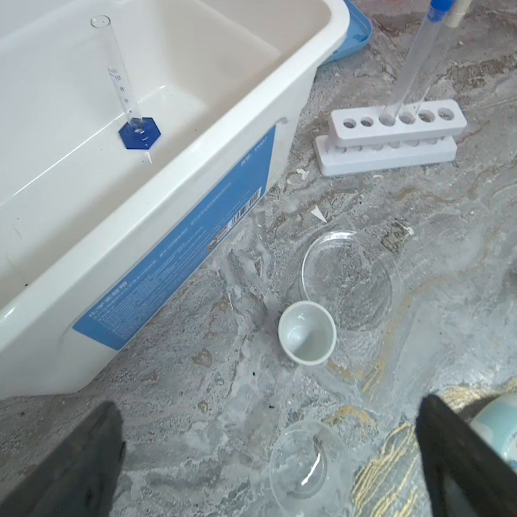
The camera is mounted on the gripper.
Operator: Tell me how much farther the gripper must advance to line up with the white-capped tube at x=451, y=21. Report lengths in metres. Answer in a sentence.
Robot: Only counting the approach direction, the white-capped tube at x=451, y=21 is forward of the fingertip plane by 0.253 m.
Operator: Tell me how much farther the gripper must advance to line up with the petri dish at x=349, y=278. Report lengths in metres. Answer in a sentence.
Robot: Only counting the approach direction, the petri dish at x=349, y=278 is forward of the fingertip plane by 0.215 m.
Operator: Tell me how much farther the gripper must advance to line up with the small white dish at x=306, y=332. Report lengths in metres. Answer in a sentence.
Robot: Only counting the approach direction, the small white dish at x=306, y=332 is forward of the fingertip plane by 0.172 m.
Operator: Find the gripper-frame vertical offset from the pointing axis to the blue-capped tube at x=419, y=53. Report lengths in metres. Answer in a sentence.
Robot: The up/down move of the end effector in its own frame that lines it up with the blue-capped tube at x=419, y=53 is 0.063 m up.
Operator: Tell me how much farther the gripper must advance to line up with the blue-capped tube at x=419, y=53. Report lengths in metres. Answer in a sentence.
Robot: Only counting the approach direction, the blue-capped tube at x=419, y=53 is forward of the fingertip plane by 0.271 m.
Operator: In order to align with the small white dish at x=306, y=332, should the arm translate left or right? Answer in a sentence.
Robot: To grasp the small white dish at x=306, y=332, the jaws have to slide right.
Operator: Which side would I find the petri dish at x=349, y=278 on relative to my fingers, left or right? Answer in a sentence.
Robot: Horizontally, the petri dish at x=349, y=278 is offset from the gripper to the right.
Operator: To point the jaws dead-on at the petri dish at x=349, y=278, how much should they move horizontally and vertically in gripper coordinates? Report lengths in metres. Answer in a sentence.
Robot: The alignment correction needed for the petri dish at x=349, y=278 in the tool frame is 0.080 m to the right and 0.117 m down.
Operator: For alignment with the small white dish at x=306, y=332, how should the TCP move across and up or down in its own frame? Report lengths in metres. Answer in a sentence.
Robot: The sideways and vertical offset from the gripper's axis to the small white dish at x=306, y=332 is 0.036 m to the right and 0.137 m down.
